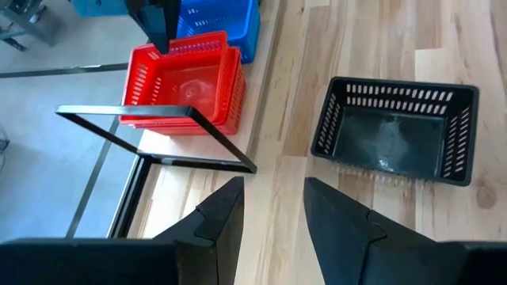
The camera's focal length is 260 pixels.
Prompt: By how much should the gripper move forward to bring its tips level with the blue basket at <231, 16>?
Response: Approximately 0.395 meters.

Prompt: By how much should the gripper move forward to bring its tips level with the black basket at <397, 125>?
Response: Approximately 0.232 meters.

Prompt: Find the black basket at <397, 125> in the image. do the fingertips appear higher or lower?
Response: Lower.

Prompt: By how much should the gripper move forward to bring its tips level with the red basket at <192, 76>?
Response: Approximately 0.295 meters.

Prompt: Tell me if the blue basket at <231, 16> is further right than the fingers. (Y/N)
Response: N.

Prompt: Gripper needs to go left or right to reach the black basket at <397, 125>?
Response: Right.

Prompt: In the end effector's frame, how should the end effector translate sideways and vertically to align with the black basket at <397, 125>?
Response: 0.178 meters right, 0.036 meters down.

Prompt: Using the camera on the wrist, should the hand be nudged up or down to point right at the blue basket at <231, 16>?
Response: Up.

